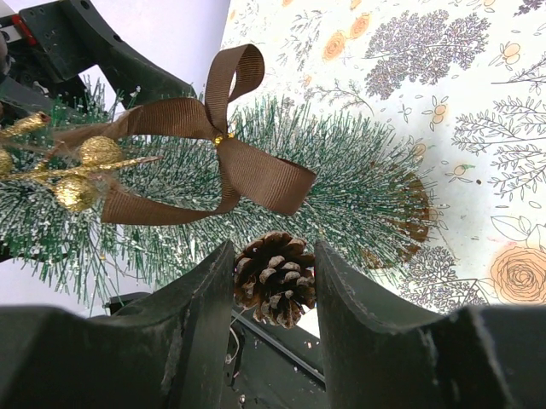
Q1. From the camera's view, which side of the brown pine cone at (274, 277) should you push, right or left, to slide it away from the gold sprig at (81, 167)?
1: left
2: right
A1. 1: left

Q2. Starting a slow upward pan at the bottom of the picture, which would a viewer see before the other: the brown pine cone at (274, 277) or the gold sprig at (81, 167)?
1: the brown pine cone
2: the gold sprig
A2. 1: the brown pine cone

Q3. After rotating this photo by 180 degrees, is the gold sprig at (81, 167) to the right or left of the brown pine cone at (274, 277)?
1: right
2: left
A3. 1: right

